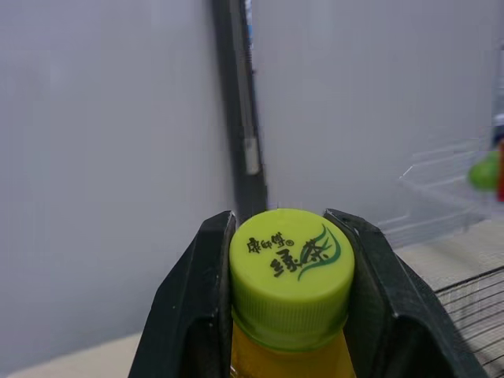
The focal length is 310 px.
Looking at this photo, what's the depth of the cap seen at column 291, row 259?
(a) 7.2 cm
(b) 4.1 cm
a

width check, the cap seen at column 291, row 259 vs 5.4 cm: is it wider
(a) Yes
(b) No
b

